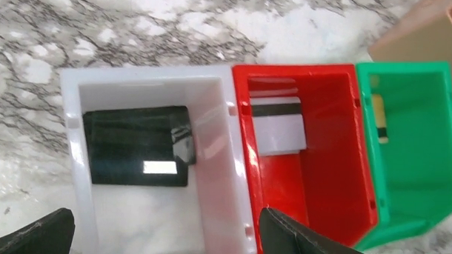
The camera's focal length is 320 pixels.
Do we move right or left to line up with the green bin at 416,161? right
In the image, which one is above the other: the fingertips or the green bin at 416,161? the green bin at 416,161
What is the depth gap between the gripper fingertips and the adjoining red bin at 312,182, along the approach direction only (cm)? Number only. 12.6
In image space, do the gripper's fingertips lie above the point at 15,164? no
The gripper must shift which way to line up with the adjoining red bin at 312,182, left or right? right
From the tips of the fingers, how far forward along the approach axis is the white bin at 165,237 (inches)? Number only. 2.5
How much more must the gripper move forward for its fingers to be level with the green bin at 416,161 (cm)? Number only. 15.2
